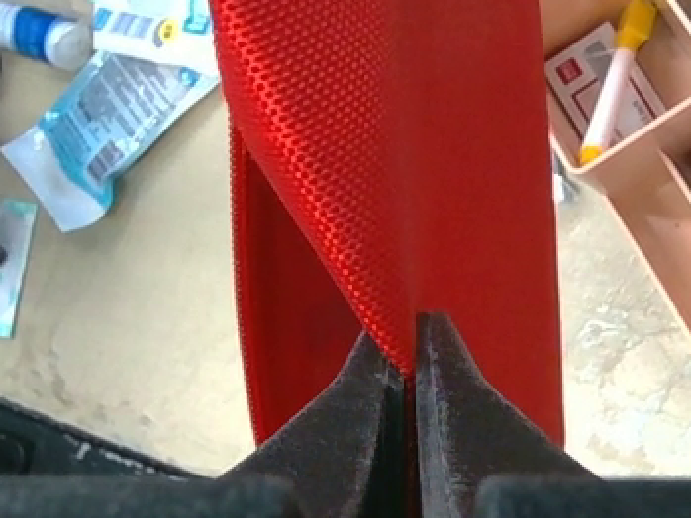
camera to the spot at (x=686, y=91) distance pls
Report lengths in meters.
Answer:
0.366 meters
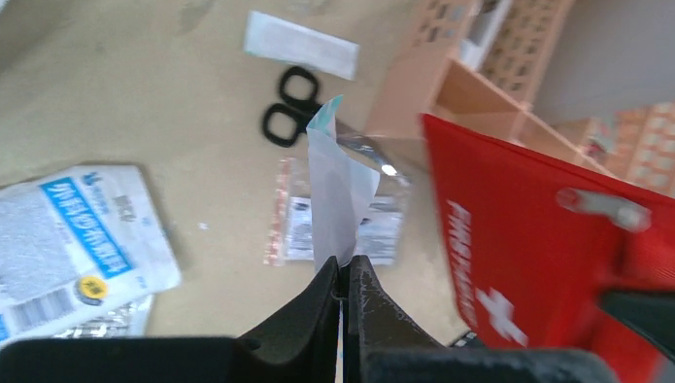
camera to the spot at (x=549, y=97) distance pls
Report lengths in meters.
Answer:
0.330 meters
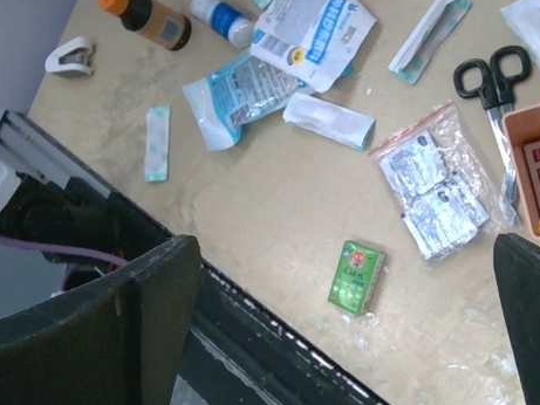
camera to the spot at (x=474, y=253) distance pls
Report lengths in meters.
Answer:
0.395 meters
